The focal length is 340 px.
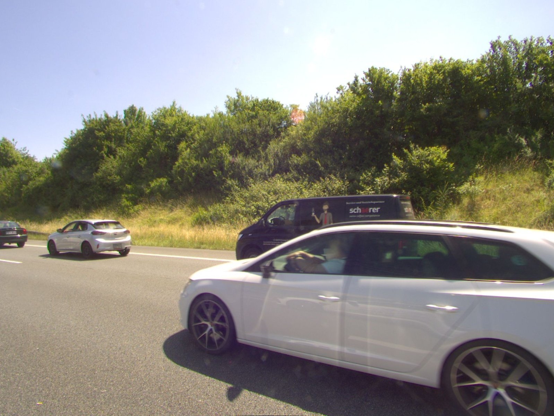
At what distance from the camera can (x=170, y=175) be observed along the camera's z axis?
31318 mm

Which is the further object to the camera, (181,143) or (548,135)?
(181,143)

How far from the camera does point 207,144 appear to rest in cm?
3030

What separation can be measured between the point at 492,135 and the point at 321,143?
1018cm

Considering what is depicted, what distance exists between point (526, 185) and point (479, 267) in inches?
686

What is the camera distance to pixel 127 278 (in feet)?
27.0

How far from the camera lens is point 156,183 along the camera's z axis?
30.1 m

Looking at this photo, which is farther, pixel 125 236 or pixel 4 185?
pixel 4 185

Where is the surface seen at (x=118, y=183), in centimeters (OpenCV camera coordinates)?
(-1563, -230, 3317)

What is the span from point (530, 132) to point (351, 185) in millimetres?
10159

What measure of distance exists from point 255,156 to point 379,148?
9.46m

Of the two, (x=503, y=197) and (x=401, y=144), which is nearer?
(x=503, y=197)

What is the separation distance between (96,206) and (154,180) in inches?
277

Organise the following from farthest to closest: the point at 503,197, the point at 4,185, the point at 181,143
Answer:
the point at 4,185 → the point at 181,143 → the point at 503,197

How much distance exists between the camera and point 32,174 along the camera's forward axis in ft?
140

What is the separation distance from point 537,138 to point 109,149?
3597 centimetres

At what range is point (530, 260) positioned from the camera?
8.02ft

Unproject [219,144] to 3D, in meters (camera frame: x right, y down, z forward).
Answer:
(-4.75, -5.06, 27.98)

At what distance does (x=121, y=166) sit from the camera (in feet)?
113

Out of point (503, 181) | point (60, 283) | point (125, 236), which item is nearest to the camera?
point (60, 283)

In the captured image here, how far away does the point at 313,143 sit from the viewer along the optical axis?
2650 cm

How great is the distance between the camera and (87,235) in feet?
40.9

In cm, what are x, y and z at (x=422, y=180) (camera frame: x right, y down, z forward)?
(754, -135, 1793)
